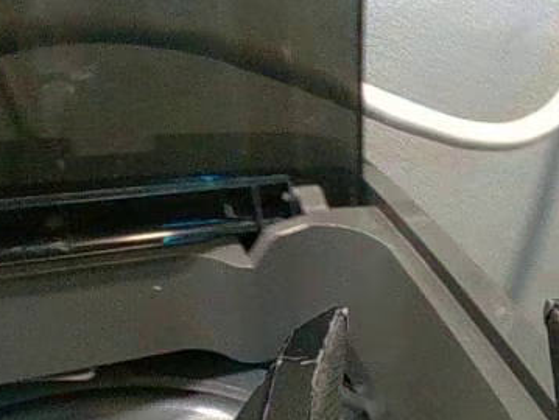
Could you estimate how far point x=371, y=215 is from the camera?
33.3 cm.
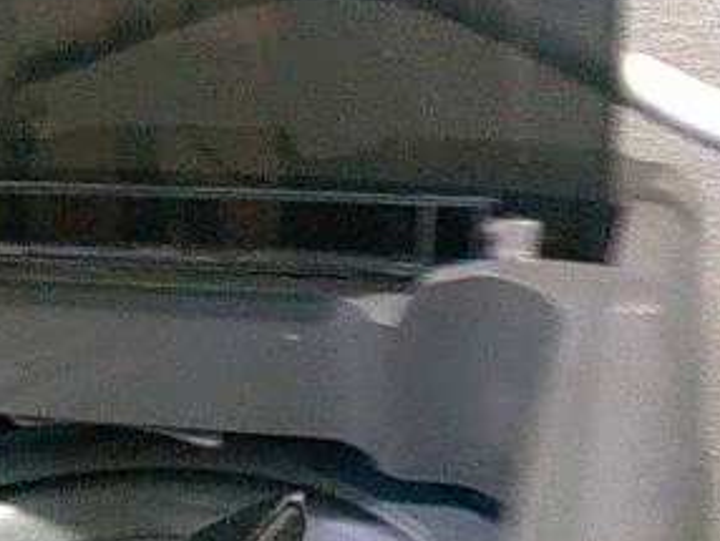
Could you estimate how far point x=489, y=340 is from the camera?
32.2 cm.
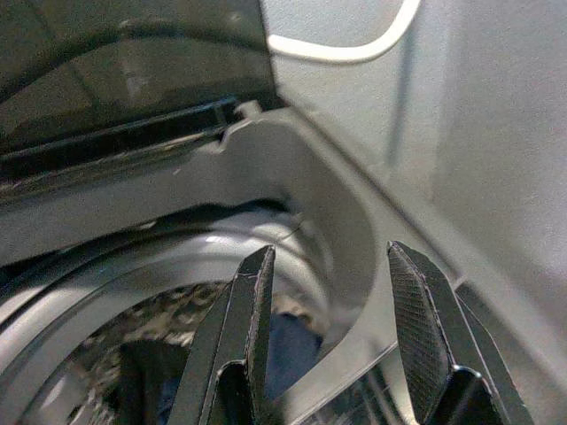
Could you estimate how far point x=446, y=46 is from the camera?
60.0 cm.
